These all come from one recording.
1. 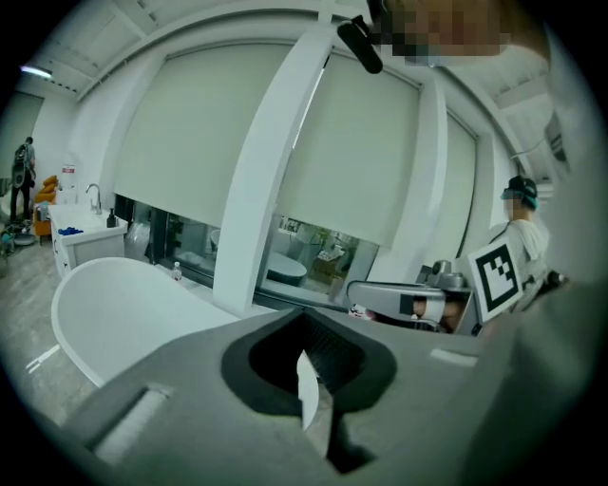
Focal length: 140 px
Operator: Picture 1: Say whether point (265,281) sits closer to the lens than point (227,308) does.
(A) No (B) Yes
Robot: (A) No
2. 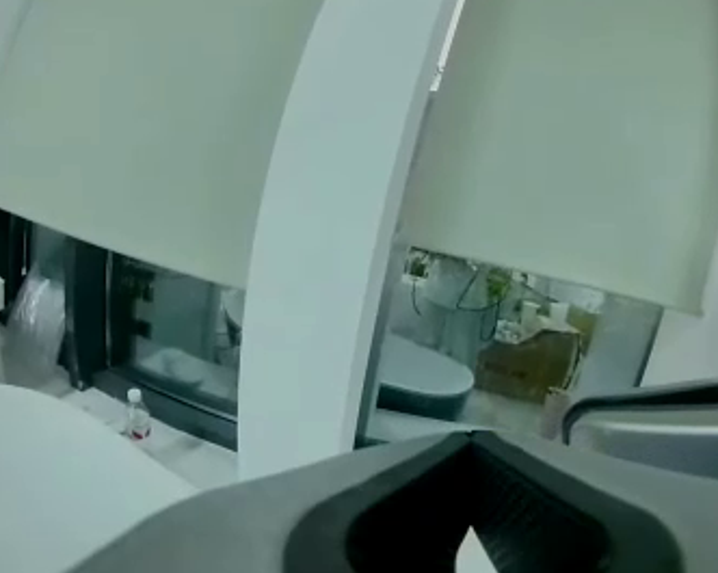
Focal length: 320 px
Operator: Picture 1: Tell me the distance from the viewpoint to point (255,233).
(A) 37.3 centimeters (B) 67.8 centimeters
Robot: (B) 67.8 centimeters
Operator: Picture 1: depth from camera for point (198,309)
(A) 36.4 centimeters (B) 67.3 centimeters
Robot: (B) 67.3 centimeters
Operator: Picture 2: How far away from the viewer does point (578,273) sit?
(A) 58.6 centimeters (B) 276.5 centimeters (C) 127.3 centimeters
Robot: (A) 58.6 centimeters
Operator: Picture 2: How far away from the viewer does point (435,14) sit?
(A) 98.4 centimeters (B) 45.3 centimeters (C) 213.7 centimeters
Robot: (B) 45.3 centimeters
